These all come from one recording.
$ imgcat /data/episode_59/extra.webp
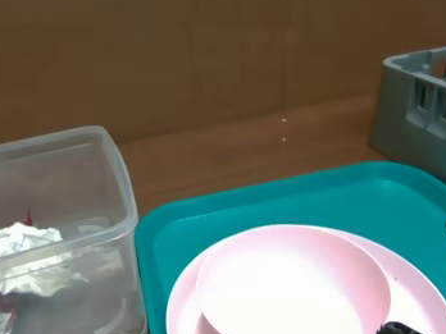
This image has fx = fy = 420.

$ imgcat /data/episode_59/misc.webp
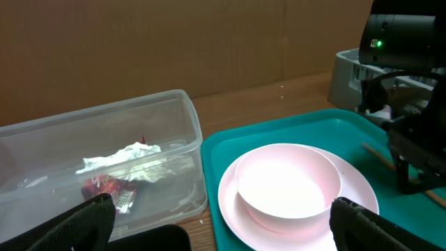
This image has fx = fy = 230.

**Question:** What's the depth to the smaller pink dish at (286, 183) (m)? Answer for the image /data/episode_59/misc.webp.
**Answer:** Looks like 0.308 m.

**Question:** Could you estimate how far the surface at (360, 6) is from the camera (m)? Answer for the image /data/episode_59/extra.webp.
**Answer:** Estimated at 0.642 m.

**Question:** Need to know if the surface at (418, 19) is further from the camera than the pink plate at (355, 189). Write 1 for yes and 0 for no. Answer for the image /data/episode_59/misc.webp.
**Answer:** 0

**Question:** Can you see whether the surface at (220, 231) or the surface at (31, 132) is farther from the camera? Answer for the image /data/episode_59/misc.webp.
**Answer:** The surface at (31, 132), it's more distant.

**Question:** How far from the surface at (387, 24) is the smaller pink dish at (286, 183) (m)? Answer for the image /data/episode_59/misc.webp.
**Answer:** It comes to 0.208 m.

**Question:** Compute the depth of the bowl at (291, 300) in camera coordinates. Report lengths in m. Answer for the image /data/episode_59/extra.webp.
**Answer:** The camera is 0.309 m from the bowl at (291, 300).

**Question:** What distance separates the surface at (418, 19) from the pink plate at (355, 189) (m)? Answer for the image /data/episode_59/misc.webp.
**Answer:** They're about 0.190 m apart.

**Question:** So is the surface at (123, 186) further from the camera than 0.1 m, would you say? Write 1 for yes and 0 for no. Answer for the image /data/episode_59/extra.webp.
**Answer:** 1

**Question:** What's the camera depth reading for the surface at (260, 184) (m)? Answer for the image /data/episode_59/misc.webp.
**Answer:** 0.308 m or so.

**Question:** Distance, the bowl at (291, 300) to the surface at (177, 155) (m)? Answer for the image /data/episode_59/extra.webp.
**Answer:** Around 0.293 m.

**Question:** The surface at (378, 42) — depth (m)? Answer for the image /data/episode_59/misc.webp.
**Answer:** Roughly 0.206 m from the viewpoint.

